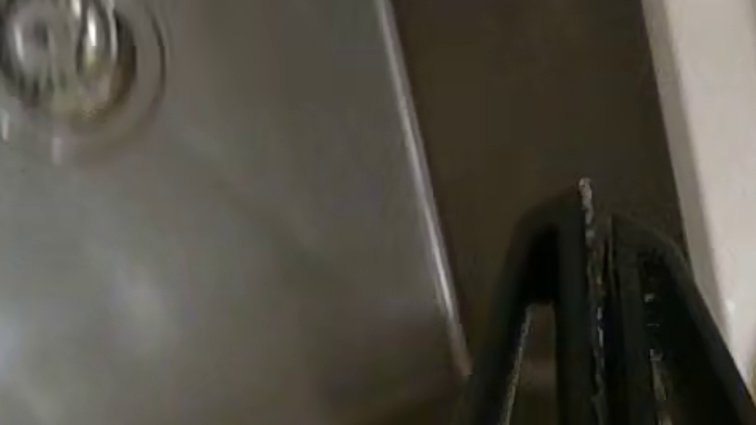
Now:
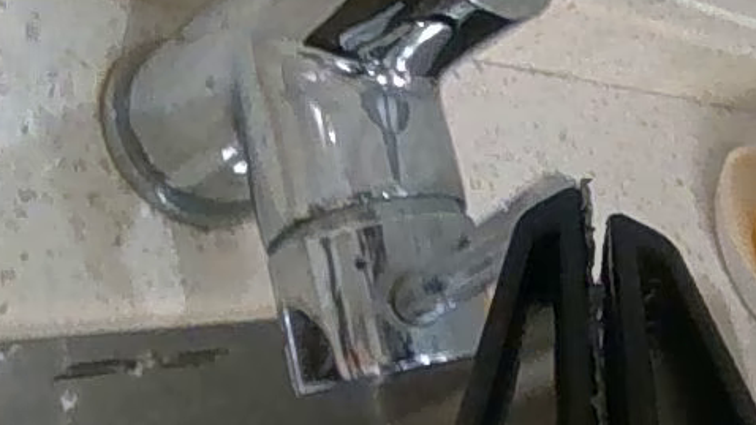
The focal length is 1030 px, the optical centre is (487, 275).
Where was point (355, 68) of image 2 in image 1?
out of view
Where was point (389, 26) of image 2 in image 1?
out of view
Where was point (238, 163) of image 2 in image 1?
out of view
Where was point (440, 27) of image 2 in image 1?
out of view
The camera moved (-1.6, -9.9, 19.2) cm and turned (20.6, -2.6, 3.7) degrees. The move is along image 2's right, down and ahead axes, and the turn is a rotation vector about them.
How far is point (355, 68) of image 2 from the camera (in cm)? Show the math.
Same point in image 1: out of view, so can't triangulate
Estimated depth ≈ 22.1 cm
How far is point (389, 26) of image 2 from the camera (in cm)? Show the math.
Same point in image 1: out of view, so can't triangulate
Estimated depth ≈ 21.7 cm
